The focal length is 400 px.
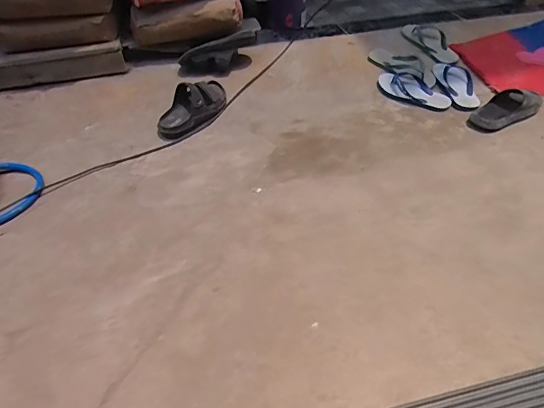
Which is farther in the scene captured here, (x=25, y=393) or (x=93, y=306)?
(x=93, y=306)

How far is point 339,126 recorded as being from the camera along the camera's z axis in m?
1.333

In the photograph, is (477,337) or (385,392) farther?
(477,337)

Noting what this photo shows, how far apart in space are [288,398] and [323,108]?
0.989 metres

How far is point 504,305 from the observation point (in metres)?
0.801

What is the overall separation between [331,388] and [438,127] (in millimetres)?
936

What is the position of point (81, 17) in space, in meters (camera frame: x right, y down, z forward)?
(-0.729, -0.712, 1.525)

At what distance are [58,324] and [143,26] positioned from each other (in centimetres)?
106.4

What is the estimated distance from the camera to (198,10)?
1434 millimetres

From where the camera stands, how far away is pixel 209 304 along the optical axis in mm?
814

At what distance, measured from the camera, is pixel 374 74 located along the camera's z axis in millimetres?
1490

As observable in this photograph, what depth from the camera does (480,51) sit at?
1.623m

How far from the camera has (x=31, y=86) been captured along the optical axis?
1.453 m

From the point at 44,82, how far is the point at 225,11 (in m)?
0.692

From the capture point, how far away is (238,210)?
1.035m

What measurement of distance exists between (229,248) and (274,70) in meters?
0.865

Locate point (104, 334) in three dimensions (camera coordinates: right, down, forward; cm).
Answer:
(-32.0, 25.0, 76.1)

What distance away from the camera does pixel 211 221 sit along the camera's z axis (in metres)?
1.009

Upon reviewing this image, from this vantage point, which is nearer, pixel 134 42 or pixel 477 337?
pixel 477 337

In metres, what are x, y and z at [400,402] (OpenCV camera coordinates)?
(0.208, 0.320, 0.660)

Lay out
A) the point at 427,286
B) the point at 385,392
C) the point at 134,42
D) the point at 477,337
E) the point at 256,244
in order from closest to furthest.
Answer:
the point at 385,392 < the point at 477,337 < the point at 427,286 < the point at 256,244 < the point at 134,42

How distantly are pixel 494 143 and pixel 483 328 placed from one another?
65.2cm

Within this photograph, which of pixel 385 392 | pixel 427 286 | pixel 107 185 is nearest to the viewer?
pixel 385 392
